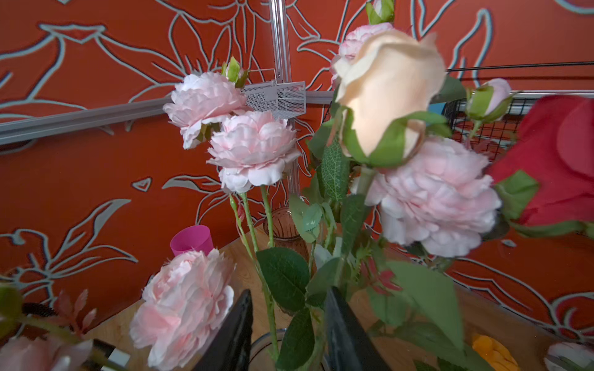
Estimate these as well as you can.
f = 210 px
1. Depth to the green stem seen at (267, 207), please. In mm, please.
Around 189 mm.
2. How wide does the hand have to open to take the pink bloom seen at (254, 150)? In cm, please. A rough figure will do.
Roughly 7 cm.
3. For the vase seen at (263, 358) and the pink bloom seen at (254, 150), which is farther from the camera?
That would be the vase.
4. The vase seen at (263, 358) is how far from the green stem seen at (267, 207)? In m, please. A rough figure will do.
Just about 0.15 m.
